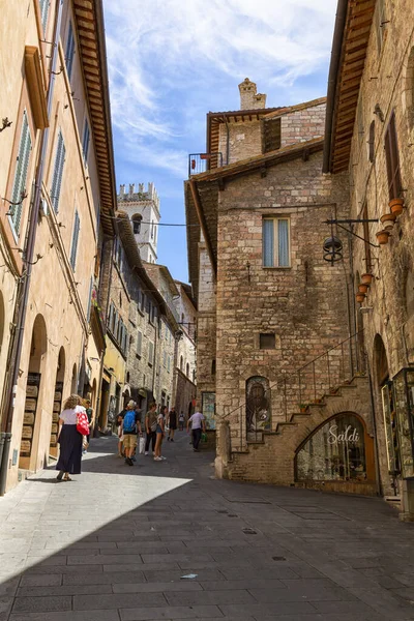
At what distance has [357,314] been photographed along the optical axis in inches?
540

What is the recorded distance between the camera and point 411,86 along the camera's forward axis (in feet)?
25.3

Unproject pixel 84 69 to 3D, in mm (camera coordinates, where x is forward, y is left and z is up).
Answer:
(12914, 2931, 5750)

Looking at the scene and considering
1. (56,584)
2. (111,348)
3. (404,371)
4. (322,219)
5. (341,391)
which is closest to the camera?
(56,584)

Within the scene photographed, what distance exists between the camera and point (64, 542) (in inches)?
205

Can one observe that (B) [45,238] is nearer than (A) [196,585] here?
No

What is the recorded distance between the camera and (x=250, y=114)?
21109mm

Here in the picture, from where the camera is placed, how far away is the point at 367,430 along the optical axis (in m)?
11.3

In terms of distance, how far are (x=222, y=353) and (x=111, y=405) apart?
48.0ft

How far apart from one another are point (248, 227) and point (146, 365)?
24.0 meters

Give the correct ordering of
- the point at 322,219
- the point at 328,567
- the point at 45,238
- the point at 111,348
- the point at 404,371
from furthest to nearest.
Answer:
the point at 111,348, the point at 322,219, the point at 45,238, the point at 404,371, the point at 328,567

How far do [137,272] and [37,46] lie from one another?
25594 mm

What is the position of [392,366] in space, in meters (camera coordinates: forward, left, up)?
(8.79, -3.02, -0.92)

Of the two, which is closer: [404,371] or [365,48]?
[404,371]

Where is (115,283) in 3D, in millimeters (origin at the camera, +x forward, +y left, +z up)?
(27000, 4576, 1370)

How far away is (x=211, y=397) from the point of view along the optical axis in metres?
22.9

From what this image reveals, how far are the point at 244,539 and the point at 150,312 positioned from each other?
33.2 m

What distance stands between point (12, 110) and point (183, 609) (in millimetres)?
6148

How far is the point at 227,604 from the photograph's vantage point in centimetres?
364

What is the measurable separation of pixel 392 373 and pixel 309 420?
3.28 meters

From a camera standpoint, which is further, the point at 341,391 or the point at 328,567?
the point at 341,391

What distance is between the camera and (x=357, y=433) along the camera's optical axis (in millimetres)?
11508

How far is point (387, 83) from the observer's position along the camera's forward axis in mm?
8938
